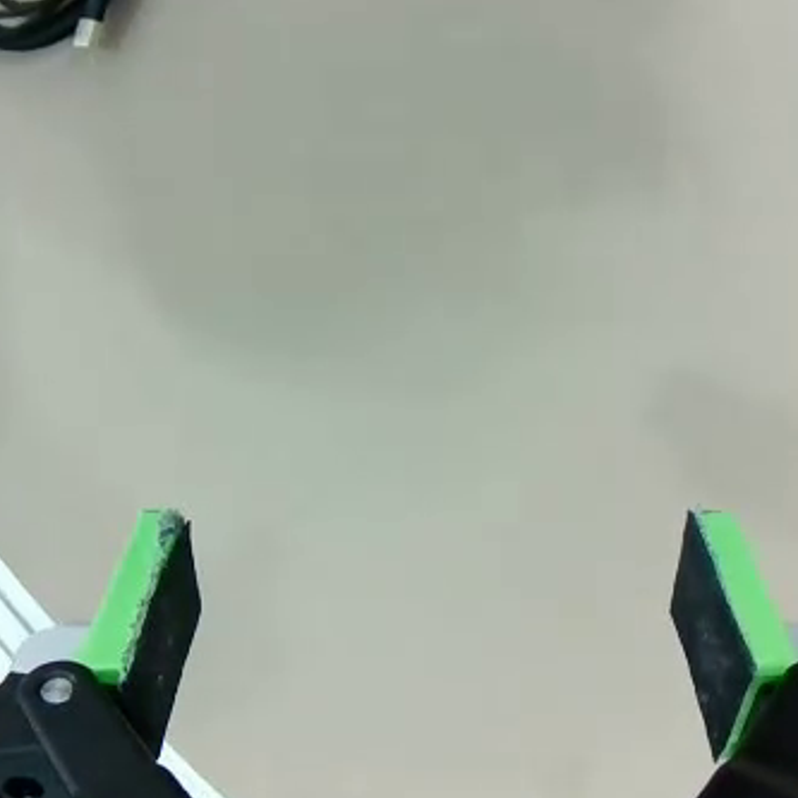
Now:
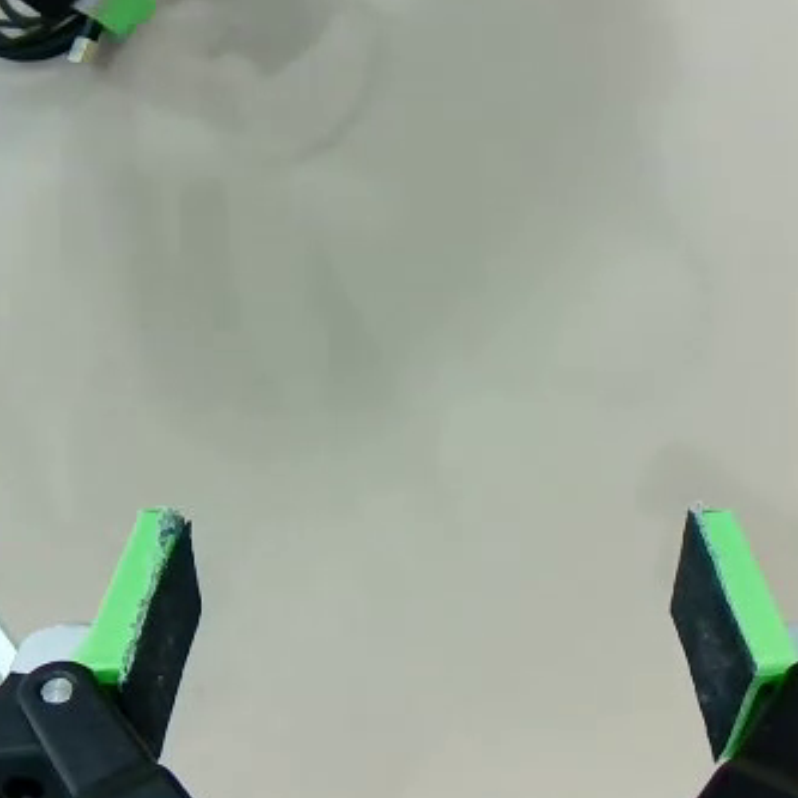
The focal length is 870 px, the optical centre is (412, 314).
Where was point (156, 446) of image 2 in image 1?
[219, 462]
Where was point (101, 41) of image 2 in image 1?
[107, 21]
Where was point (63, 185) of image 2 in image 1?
[82, 185]
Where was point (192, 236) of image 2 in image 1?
[231, 228]
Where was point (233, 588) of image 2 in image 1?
[319, 605]
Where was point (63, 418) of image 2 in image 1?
[115, 438]
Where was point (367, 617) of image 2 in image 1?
[466, 625]
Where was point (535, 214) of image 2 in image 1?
[609, 174]
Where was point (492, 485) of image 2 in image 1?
[588, 476]
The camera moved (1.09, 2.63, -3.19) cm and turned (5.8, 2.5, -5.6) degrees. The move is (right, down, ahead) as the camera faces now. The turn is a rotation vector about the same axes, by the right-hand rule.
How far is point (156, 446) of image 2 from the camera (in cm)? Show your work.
In image 1: (219, 462)
Lens distortion: too large to triangulate
Depth ~ 34.9 cm
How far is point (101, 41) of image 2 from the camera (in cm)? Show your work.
In image 1: (107, 21)
Lens distortion: too large to triangulate
Depth ~ 40.0 cm
